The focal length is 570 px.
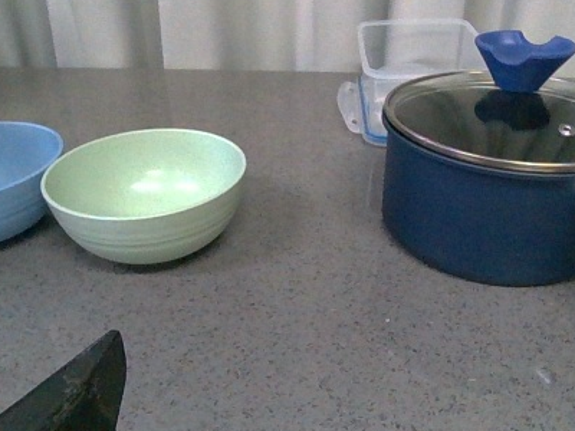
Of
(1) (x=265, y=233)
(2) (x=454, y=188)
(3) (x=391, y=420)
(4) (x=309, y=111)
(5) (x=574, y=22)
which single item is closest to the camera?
(3) (x=391, y=420)

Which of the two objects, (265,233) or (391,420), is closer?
(391,420)

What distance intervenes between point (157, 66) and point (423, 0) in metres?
0.370

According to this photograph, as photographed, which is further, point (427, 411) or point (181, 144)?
point (181, 144)

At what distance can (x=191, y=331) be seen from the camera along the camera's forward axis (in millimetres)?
335

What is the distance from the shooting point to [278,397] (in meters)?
0.291

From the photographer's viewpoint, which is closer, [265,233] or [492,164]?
[492,164]

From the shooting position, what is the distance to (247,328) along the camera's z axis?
33.7cm

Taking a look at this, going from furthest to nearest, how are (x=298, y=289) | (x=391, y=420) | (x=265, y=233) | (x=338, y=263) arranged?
(x=265, y=233) → (x=338, y=263) → (x=298, y=289) → (x=391, y=420)

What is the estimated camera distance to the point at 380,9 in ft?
2.439

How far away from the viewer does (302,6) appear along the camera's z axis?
73.8 centimetres

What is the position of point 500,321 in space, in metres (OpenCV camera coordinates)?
(0.128, 0.063, 0.338)

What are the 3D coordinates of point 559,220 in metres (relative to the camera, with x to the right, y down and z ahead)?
(0.160, 0.003, 0.331)

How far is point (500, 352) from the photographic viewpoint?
12.43 inches

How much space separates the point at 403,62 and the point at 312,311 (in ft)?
1.600

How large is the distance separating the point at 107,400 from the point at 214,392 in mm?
213

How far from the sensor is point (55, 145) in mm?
438

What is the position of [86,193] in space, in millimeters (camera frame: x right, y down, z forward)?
(-145, -16, 417)

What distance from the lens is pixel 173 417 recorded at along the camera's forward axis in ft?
0.925

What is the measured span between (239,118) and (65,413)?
56.4 cm

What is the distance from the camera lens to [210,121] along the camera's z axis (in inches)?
24.55

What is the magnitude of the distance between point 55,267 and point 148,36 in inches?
19.32

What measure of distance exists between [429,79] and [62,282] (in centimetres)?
30.1
